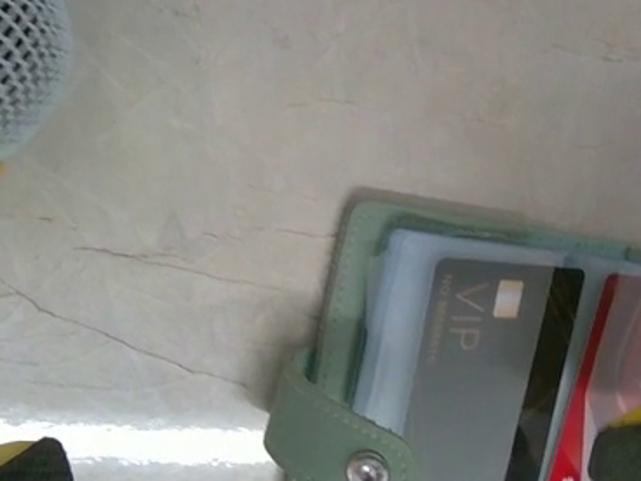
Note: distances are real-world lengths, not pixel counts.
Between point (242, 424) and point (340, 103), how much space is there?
8.7 cm

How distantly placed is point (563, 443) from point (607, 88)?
114 mm

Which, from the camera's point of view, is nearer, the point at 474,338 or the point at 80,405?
the point at 80,405

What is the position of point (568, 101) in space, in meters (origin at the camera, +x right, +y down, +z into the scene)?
(0.074, -0.041, 0.197)

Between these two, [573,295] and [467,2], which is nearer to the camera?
[467,2]

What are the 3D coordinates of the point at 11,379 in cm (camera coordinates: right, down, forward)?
(-6.8, 3.1, 16.1)

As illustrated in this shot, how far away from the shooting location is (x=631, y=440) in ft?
0.568

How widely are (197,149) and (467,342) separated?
0.295 feet

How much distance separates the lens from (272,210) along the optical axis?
17.3 centimetres

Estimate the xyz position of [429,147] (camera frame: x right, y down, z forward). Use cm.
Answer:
(3.0, -2.5, 18.4)

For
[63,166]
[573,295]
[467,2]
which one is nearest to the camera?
[63,166]

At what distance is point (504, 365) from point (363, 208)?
0.064 meters

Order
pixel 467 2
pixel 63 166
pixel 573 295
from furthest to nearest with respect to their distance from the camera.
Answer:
pixel 573 295, pixel 467 2, pixel 63 166

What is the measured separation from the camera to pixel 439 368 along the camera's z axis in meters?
0.189

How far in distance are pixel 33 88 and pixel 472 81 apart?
11.3 cm

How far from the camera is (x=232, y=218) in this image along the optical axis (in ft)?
0.556

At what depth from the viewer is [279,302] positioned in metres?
0.180

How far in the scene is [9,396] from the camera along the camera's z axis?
16.2 cm

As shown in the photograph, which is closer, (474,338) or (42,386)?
(42,386)

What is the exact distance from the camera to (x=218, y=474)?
185mm

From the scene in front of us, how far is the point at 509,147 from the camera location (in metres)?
0.193

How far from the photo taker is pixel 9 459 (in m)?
0.087

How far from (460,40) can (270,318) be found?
0.089 m
